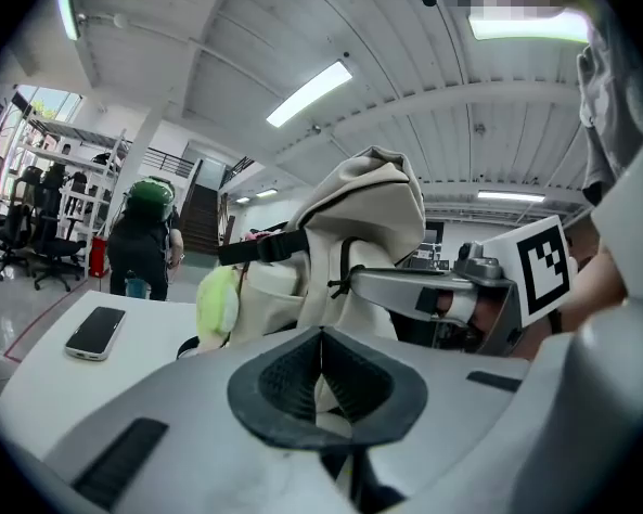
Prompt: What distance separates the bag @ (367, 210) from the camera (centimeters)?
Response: ~19.7 centimeters.

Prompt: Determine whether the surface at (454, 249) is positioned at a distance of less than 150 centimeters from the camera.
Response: No.

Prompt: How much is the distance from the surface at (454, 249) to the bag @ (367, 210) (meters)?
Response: ~5.093 meters.

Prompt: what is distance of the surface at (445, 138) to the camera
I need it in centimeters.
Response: ~158.9 centimeters.

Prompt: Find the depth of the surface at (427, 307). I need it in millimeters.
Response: ~109 millimeters.

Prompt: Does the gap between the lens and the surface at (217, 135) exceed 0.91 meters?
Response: Yes.

